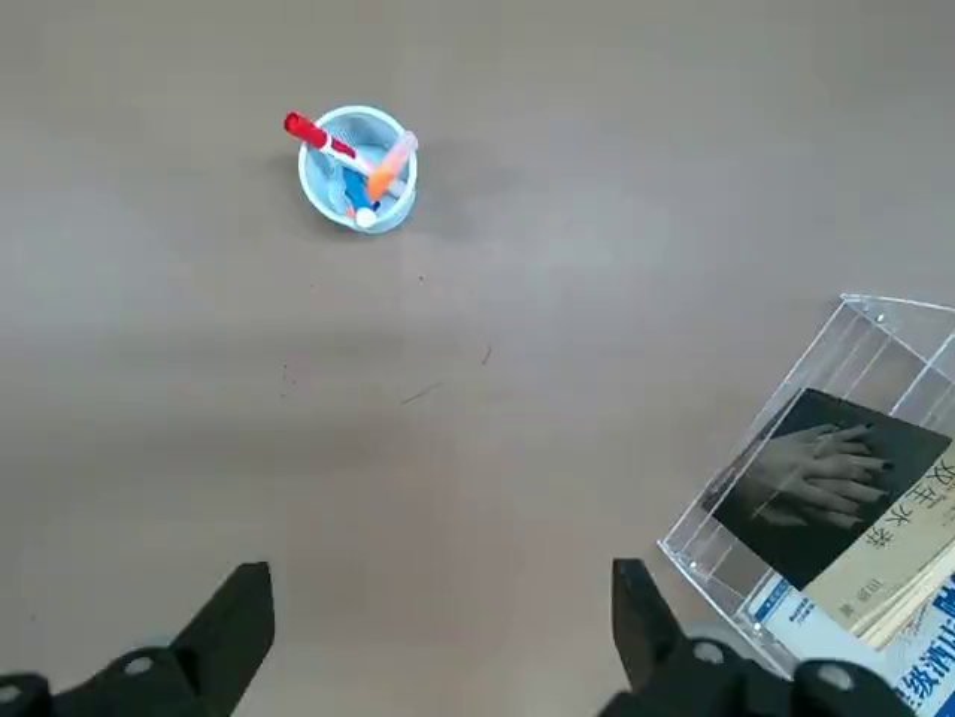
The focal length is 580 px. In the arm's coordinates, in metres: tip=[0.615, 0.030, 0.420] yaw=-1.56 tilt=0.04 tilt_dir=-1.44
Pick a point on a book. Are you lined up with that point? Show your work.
Book: at (840, 496)
Where the gripper would land: (457, 370)
Error right in the picture ≈ 0.314 m
Error up in the picture ≈ -0.094 m
Picture right, in the arm's axes = (cos(yaw), sin(yaw)) = (cos(-1.56), sin(-1.56)) = (0.011, -1.000)
Picture up, in the arm's axes = (-sin(yaw), cos(yaw)) = (1.000, 0.011)
Move = error right × picture right + error up × picture up = 0.314 × (0.011, -1.000) + (-0.094) × (1.000, 0.011) = (-0.091, -0.315) m
Goal = tip + move = (0.615, 0.030) + (-0.091, -0.315) = (0.524, -0.285) m
Distance to move = √((-0.091)² + (-0.315)²) = 0.328 m
Lined up (within 0.02 m)? 0.328 ≥ 0.02, so no
